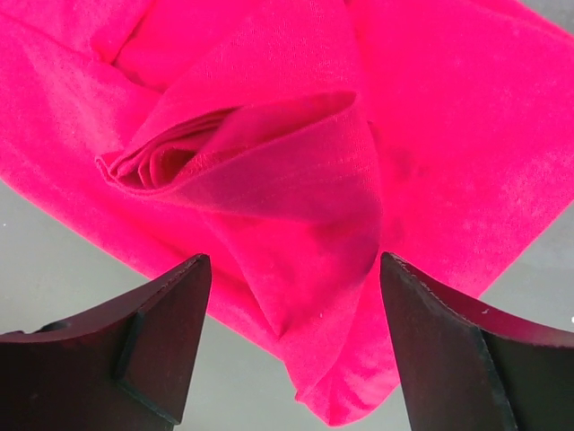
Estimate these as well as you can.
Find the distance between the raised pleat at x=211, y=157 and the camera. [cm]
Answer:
Roughly 13.1 cm.
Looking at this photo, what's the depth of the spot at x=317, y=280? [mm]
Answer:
Depth: 167 mm.
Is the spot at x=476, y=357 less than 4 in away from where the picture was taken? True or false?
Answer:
True.
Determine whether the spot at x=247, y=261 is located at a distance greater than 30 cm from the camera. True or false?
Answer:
False.
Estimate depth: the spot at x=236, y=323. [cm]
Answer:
20.9 cm or so.
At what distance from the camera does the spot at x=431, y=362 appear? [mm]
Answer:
92 mm.
